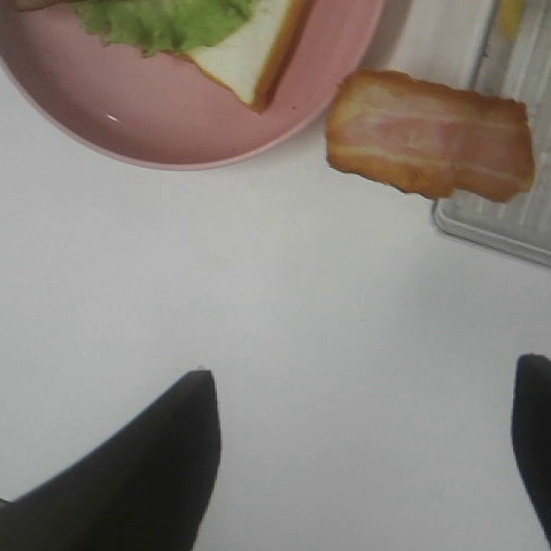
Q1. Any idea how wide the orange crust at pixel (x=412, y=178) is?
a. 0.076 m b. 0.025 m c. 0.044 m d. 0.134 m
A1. c.

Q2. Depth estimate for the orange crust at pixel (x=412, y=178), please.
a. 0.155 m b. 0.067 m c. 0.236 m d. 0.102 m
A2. c.

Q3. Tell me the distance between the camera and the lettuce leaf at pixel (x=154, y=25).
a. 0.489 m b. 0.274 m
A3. b.

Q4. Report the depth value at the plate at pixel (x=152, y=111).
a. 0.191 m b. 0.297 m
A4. b.

